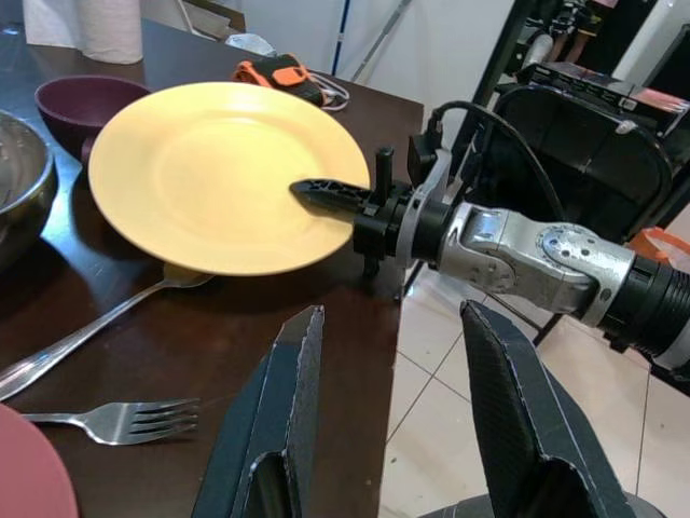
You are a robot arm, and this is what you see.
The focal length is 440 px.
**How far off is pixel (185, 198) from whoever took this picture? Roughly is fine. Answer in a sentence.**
As far as I can tell, pixel (185, 198) is 34 cm from the camera.

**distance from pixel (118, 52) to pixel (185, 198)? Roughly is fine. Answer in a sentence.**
The Euclidean distance from pixel (118, 52) to pixel (185, 198) measures 37 cm.

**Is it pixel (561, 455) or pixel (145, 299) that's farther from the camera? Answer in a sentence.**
Of the pair pixel (561, 455) and pixel (145, 299), the one farther out is pixel (145, 299).

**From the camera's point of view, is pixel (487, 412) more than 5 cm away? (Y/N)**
Y.

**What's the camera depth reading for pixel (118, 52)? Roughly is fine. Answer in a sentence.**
Seen from the camera, pixel (118, 52) lies at a depth of 57 cm.

